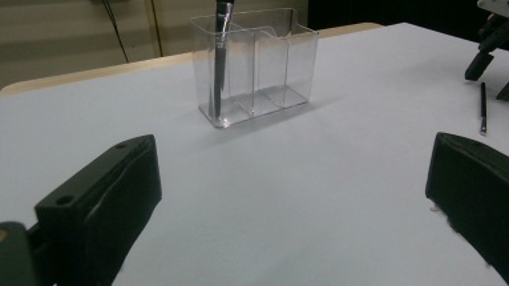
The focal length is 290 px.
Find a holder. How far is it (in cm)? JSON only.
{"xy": [255, 67], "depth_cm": 28.5}
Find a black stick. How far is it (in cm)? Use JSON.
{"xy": [483, 107], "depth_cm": 35.6}
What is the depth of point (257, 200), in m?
0.225
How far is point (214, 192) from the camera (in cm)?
23.0
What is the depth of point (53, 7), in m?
1.149
